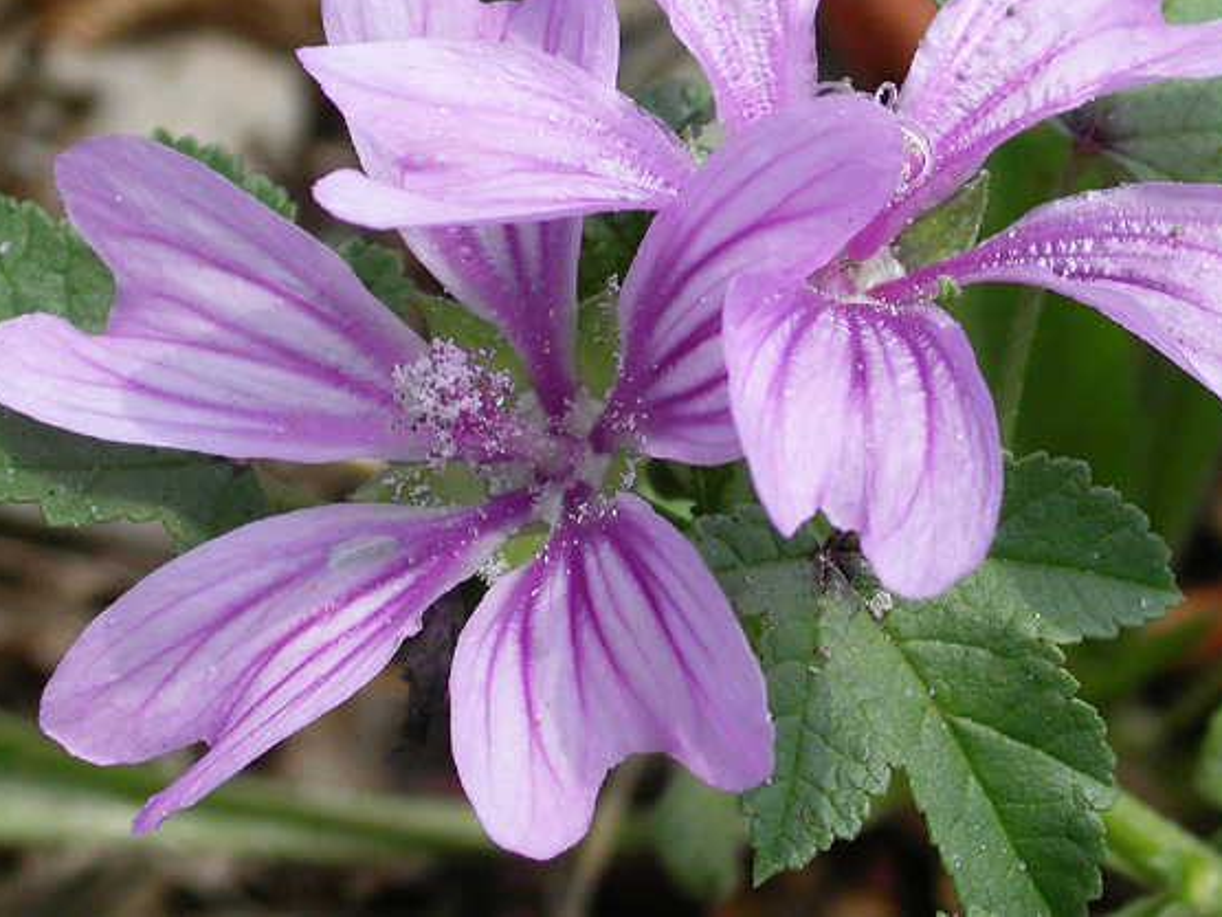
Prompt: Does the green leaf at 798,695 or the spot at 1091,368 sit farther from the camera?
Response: the spot at 1091,368

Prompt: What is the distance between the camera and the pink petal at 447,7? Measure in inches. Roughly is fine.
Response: approx. 5 inches

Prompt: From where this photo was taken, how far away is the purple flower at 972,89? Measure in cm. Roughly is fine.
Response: approx. 12 centimetres

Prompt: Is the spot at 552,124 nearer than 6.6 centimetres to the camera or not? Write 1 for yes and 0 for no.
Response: 0

